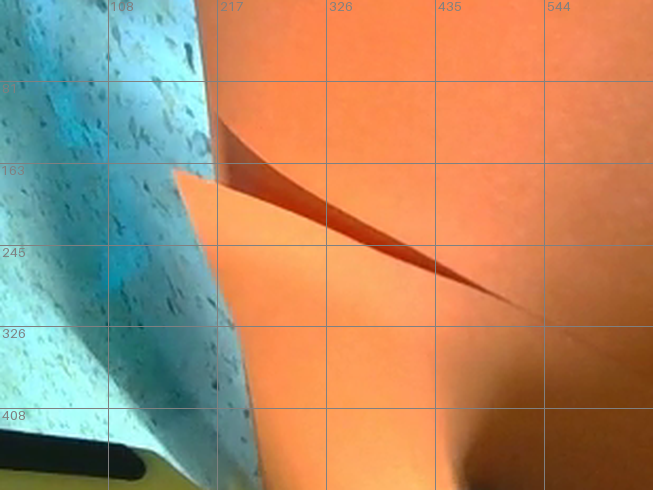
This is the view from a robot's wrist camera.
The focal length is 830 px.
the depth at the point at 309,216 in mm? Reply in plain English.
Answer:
Estimated at 96 mm.
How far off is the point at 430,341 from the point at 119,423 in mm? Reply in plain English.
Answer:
About 136 mm apart.
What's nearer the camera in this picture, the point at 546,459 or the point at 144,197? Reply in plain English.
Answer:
It's the point at 546,459.
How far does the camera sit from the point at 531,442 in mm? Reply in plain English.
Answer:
It's about 78 mm away.
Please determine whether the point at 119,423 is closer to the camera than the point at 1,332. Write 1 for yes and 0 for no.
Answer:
1
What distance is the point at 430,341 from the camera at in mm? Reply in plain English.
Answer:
The point at 430,341 sits about 86 mm away.
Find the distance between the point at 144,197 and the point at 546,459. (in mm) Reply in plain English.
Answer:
It's about 81 mm.
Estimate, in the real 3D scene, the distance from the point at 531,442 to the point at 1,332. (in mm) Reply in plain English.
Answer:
They're about 230 mm apart.
